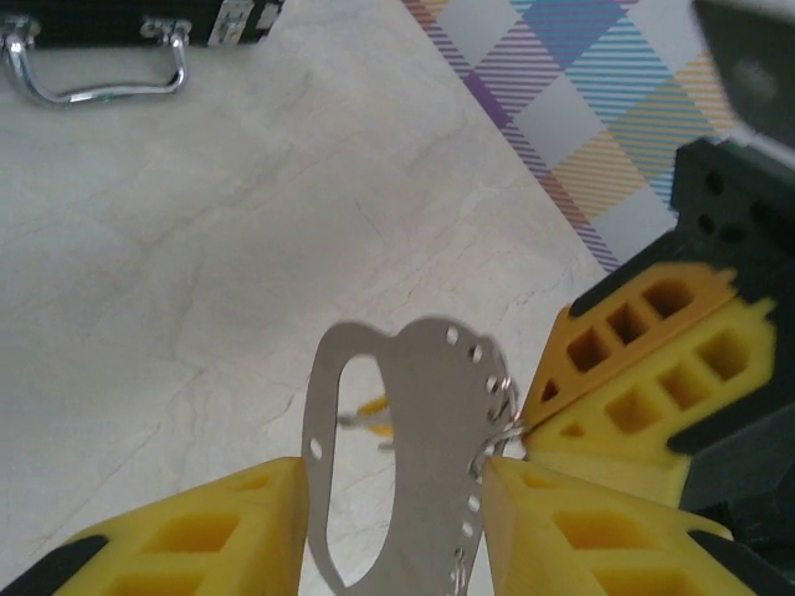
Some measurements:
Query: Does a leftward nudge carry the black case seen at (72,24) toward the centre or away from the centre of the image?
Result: away from the centre
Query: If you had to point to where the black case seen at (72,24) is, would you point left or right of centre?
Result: left
